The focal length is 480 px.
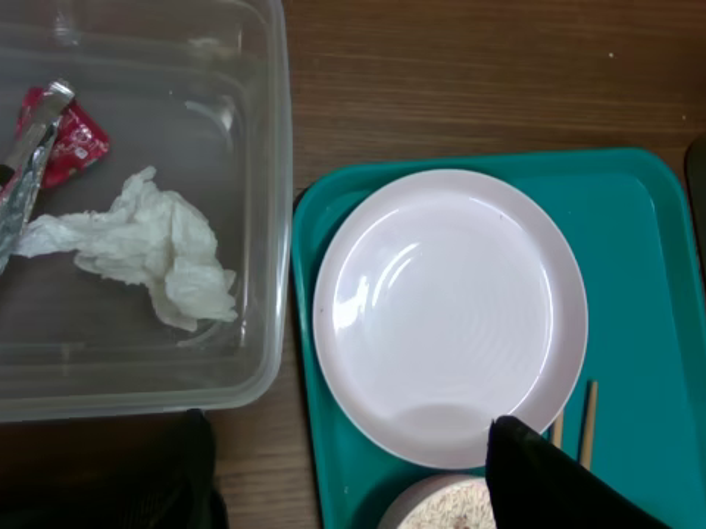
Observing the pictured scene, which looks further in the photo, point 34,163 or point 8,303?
point 8,303

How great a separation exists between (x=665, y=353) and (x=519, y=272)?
0.464 feet

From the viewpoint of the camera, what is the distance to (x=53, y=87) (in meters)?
0.246

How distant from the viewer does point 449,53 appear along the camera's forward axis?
13.49 inches

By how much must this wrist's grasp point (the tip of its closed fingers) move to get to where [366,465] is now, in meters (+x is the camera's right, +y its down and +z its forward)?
(0.010, 0.091, 0.201)

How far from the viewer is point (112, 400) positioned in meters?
0.178

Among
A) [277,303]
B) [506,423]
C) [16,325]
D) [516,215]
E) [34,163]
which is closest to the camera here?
[506,423]

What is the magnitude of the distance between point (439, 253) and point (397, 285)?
0.118ft

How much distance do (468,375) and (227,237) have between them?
0.583ft

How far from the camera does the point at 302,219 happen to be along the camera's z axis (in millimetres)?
289

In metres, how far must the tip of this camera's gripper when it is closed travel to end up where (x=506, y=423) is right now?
0.030

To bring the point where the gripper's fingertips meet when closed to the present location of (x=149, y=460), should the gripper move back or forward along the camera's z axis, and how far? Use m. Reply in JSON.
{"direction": "back", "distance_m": 0.025}

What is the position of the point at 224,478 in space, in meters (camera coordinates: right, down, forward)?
(-0.075, 0.125, 0.278)

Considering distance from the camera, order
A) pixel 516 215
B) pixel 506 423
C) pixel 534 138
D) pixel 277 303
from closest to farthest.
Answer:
1. pixel 506 423
2. pixel 277 303
3. pixel 516 215
4. pixel 534 138

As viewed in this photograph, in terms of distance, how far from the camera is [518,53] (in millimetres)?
357

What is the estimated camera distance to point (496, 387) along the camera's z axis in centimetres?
31.6

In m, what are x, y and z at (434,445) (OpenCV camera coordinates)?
(0.050, 0.112, 0.294)

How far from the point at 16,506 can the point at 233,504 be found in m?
0.112

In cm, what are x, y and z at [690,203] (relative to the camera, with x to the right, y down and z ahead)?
(27.3, -4.9, 38.3)

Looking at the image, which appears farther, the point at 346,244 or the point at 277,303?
the point at 346,244

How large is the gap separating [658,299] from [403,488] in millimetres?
241

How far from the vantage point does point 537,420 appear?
30.8 cm

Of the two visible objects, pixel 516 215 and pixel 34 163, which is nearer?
pixel 34 163

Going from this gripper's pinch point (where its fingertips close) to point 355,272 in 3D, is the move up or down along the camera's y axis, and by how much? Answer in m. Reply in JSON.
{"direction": "up", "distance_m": 0.029}

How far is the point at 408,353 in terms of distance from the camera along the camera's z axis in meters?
0.305

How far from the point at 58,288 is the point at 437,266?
0.226m

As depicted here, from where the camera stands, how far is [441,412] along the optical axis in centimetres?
30.5
